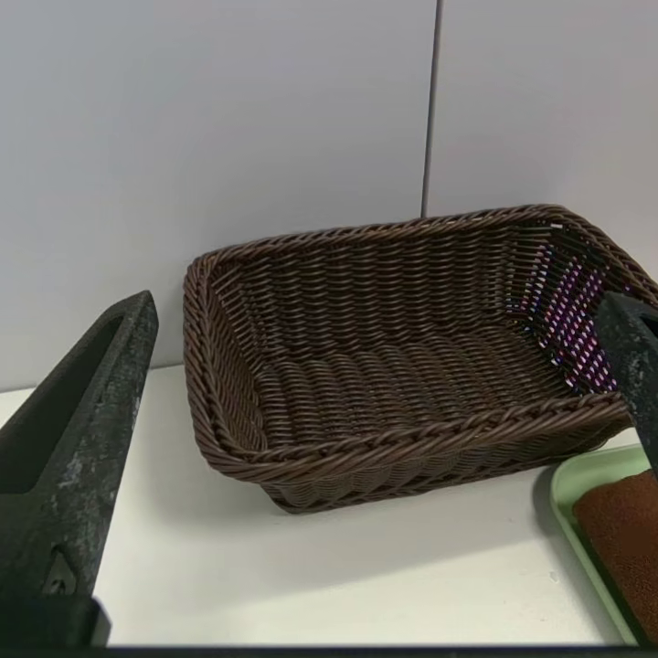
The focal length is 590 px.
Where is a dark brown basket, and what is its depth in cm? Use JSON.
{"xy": [399, 371], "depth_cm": 46.0}
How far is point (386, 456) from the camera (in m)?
0.294
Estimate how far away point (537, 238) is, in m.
0.459
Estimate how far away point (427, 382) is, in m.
0.447
